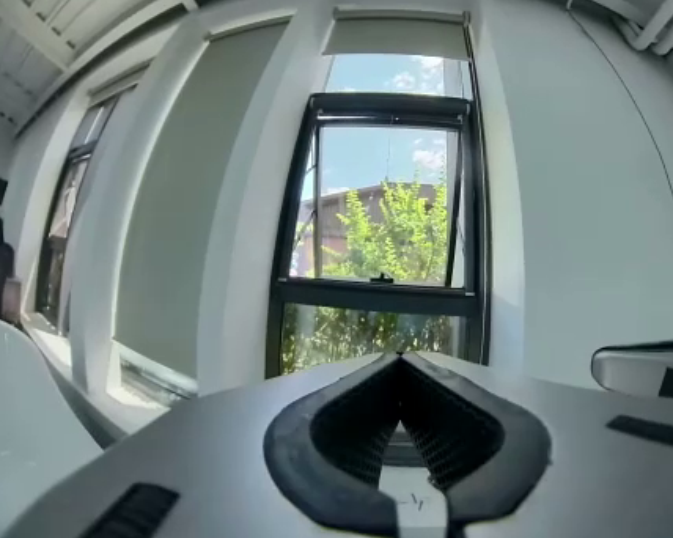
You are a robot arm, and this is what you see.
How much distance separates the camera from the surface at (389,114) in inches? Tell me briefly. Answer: Close to 34 inches.
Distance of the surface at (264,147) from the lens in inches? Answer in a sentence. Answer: Its depth is about 28 inches.
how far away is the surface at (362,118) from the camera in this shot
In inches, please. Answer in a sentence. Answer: The depth is 37 inches.
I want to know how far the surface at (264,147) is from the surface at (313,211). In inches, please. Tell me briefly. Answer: Somewhere around 16 inches.
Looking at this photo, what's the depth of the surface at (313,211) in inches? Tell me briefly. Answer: 42 inches.
